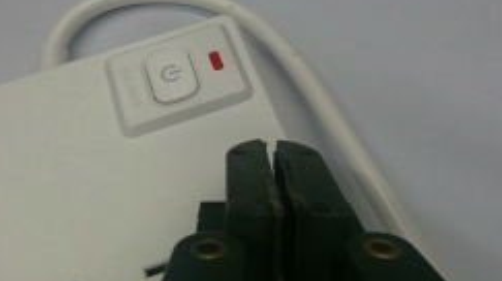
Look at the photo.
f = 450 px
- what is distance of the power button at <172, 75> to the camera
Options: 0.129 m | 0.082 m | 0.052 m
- 0.129 m
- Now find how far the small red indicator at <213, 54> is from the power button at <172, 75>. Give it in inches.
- 0.5 in
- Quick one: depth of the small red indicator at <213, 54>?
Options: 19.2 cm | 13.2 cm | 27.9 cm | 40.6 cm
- 13.2 cm
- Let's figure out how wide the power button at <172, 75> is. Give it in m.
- 0.013 m
